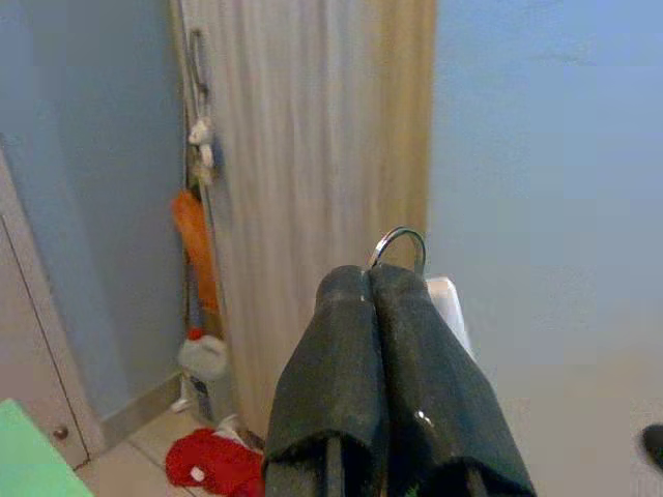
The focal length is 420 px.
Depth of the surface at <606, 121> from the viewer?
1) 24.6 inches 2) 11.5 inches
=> 2) 11.5 inches
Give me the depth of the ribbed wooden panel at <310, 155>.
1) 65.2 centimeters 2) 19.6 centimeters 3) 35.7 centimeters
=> 1) 65.2 centimeters
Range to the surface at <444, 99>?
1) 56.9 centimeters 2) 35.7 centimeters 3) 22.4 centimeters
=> 2) 35.7 centimeters
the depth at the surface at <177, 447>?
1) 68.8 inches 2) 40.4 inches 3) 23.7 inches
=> 2) 40.4 inches
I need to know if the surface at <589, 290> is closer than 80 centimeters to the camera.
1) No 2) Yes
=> 2) Yes
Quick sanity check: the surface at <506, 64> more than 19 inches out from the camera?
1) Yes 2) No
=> 2) No
